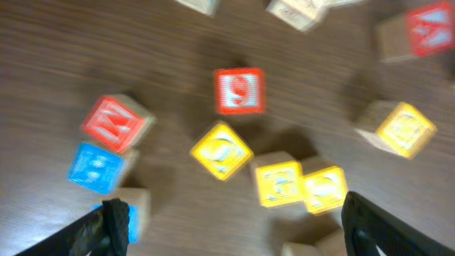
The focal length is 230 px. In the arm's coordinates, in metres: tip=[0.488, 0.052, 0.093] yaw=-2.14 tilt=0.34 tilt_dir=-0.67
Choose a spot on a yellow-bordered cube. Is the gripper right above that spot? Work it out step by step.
Yellow-bordered cube: at (220, 151)
Spot straight below the gripper: (222, 164)
Offset right in the image: about -0.002 m
Offset up in the image: about 0.009 m
Image right, in the arm's axes = (cos(yaw), sin(yaw)) = (cos(-2.14), sin(-2.14)) = (-0.539, -0.842)
Image up, in the arm's axes = (-sin(yaw), cos(yaw)) = (0.842, -0.539)
Move = offset right * image right + offset up * image up = -0.002 * (-0.539, -0.842) + 0.009 * (0.842, -0.539) = (0.009, -0.003) m
Goal = tip + move = (0.488, 0.052) + (0.009, -0.003) = (0.497, 0.049) m
Length of the move = sqrt(0.009^2 + (-0.003)^2) = 0.009 m
Lined up (within 0.02 m)? 0.009 < 0.02, so yes
